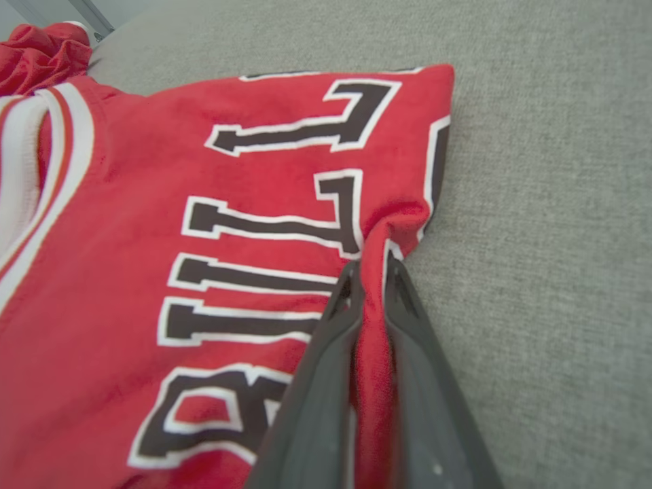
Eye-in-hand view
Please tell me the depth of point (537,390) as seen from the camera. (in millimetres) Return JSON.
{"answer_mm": 71}
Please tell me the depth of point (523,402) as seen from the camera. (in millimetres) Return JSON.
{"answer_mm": 72}
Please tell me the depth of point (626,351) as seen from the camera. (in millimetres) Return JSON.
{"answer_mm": 68}
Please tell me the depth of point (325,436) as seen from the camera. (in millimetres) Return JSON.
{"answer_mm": 57}
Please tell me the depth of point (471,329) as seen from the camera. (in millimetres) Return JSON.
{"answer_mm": 83}
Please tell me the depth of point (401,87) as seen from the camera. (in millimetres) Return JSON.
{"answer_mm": 105}
